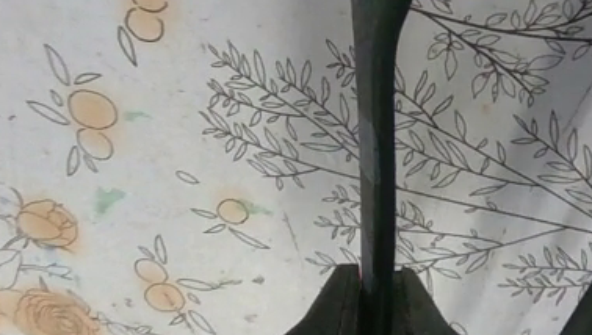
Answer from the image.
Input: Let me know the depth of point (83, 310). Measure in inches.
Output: It's about 8.5 in away.
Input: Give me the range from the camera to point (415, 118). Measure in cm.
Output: Its depth is about 15.4 cm.
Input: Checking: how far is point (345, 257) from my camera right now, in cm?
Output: Roughly 18.0 cm.
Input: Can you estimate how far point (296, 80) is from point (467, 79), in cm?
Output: roughly 3.9 cm
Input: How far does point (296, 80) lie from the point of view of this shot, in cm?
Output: I'd say 15.8 cm.
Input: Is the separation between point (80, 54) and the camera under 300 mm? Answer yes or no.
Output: yes
